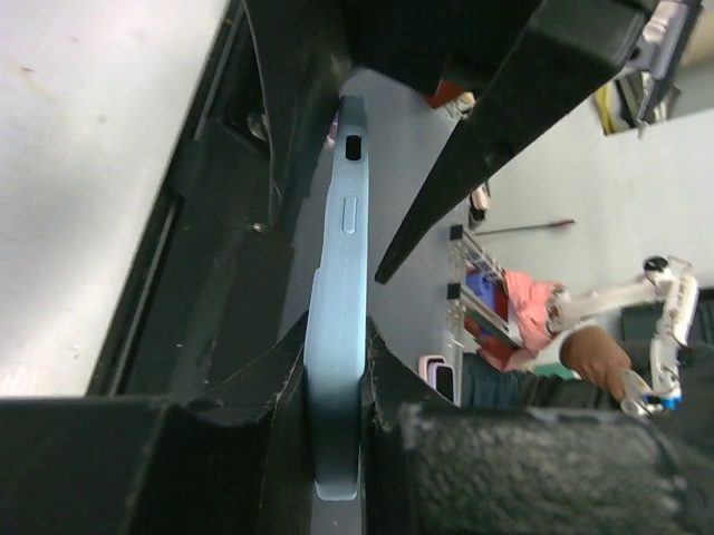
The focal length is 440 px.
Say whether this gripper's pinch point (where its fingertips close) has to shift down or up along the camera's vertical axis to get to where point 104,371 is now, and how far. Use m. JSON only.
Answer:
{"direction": "down", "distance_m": 0.051}

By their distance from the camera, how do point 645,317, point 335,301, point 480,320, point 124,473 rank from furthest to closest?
point 645,317 > point 480,320 > point 335,301 > point 124,473

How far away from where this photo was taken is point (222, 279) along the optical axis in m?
0.389

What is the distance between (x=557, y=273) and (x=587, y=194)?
0.439m

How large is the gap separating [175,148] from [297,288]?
180 mm

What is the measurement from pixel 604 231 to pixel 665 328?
4.917 feet

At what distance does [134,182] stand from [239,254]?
0.109 metres

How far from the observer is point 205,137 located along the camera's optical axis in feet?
1.290

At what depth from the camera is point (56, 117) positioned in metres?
0.295

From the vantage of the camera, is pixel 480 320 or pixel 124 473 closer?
pixel 124 473

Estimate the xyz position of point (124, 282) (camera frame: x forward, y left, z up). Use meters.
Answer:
(0.320, 0.169, -0.007)

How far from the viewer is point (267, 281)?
0.431 metres

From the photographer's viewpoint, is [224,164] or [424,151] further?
[424,151]

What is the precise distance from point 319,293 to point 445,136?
0.838 m

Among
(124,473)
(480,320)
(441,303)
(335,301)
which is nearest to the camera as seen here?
(124,473)

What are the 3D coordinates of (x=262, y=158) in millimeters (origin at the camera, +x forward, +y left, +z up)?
(447, 94, 116)

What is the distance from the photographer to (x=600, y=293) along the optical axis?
2.955ft

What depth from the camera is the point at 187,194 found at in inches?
14.66

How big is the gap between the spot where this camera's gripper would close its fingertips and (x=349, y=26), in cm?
10.5

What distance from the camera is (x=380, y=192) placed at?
63.7cm

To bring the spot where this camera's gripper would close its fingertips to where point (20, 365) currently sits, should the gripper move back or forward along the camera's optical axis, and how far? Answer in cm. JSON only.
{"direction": "forward", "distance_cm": 11.3}

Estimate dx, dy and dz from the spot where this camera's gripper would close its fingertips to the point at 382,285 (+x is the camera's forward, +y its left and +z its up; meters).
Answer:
(0.454, -0.043, -0.001)

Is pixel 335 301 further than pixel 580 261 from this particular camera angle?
No

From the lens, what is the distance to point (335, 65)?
15.9 centimetres

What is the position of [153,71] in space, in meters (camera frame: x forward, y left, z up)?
(0.360, 0.167, 0.166)

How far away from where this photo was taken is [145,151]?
13.60 inches

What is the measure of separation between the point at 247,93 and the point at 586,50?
0.393 m
